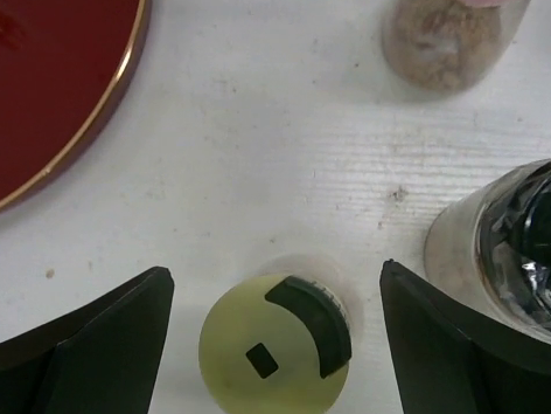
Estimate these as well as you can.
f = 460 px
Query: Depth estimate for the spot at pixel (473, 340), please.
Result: Estimated at 3.2in.
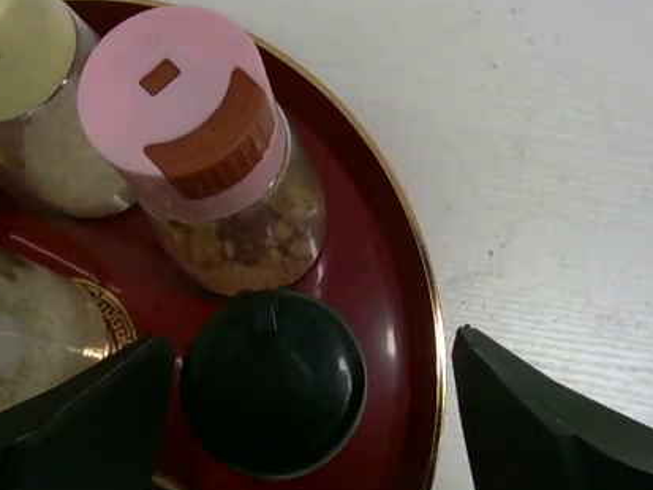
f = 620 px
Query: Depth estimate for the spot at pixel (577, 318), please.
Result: Estimated at 9.3in.
